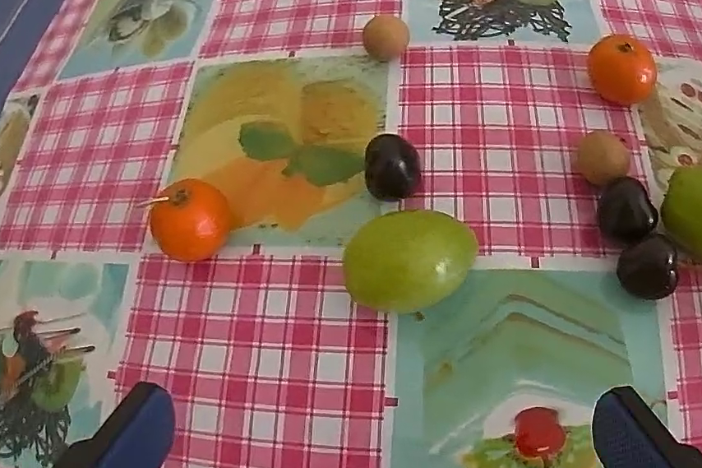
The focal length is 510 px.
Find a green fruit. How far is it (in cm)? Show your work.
Pixel: (404, 262)
Endpoints: (343, 261), (473, 261)
Size in pixels = 473 - 343 = 130 px
Real size: about 5.1 cm
Depth = focal length * real size / size in pixels = 510 * 5.1 / 130 = 20.0 cm
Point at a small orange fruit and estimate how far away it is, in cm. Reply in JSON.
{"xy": [190, 218], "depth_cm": 20.7}
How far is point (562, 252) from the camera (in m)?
0.214
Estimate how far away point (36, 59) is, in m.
0.318
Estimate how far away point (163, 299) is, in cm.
22.4
